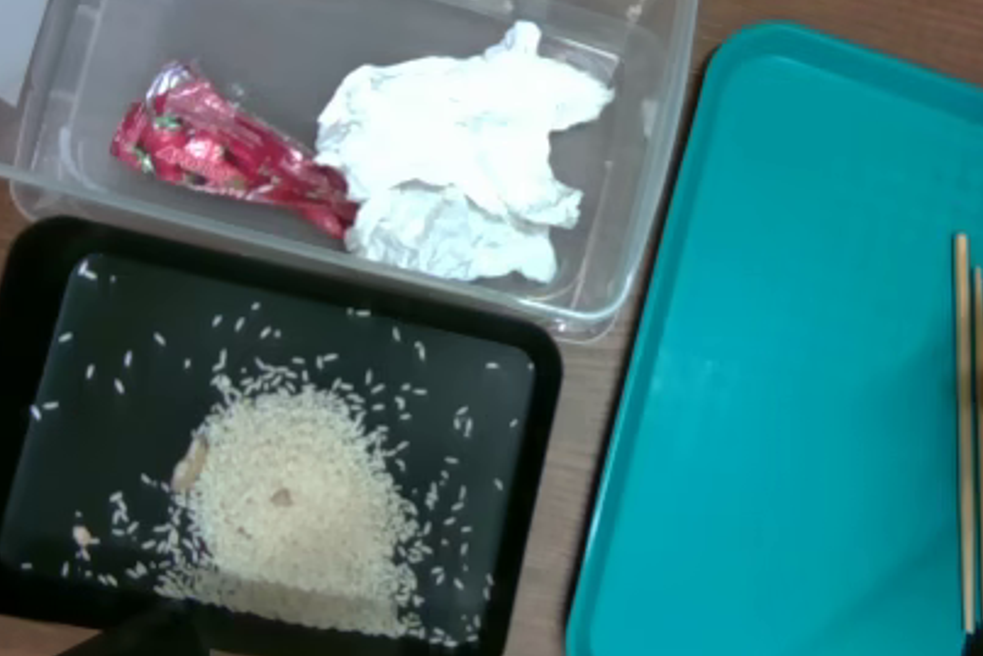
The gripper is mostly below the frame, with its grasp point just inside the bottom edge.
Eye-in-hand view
Going 50 centimeters along the direction the fingers point: short of the black tray seen at (40,464) still? True or false?
=> false
Is the black tray seen at (40,464) to the gripper's left or to its right?
=> left
The teal tray seen at (767,637) sideways from the fingers: how far, in centimeters?
=> 10 centimeters to the right
How much does the wrist need to advance for the fingertips to be even with the teal tray seen at (767,637), in centimeters?
=> about 27 centimeters
